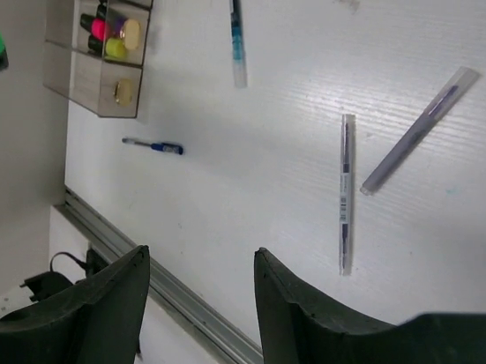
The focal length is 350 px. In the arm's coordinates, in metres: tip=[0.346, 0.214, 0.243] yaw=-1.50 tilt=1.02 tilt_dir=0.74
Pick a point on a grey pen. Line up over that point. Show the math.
Grey pen: pixel (466, 77)
Going straight down, the gripper lands at: (386, 207)
Error right in the image ≈ 0.051 m
Error up in the image ≈ 0.103 m
Image right, in the arm's axes = (cos(yaw), sin(yaw)) = (cos(-1.50), sin(-1.50)) = (0.071, -0.997)
Image up, in the arm's axes = (-sin(yaw), cos(yaw)) = (0.997, 0.071)
Move = error right · image right + error up · image up = 0.051 · (0.071, -0.997) + 0.103 · (0.997, 0.071) = (0.106, -0.044) m
Target = tip + move = (0.346, 0.214) + (0.106, -0.044) = (0.452, 0.170) m
Length of the move = √(0.106² + (-0.044)²) = 0.115 m
Already lined up (within 0.02 m)? 0.115 ≥ 0.02, so no
